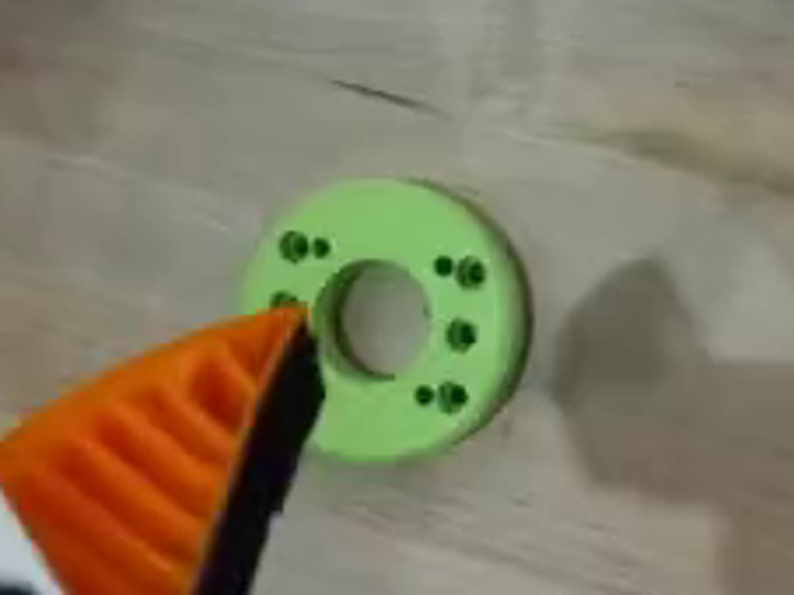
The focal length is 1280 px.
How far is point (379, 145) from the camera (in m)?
0.419
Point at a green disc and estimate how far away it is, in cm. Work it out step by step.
Position in the image: (358, 225)
Edges: (331, 186), (458, 440)
Size in pixels = √((458 − 331)² + (440 − 186)²) = 284 px
Physical size ≈ 8.8 cm
Depth = focal length × physical size ÷ size in pixels = 1280 × 8.8 ÷ 284 = 39.7 cm
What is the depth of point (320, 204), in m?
0.401
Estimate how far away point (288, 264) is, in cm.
40.3
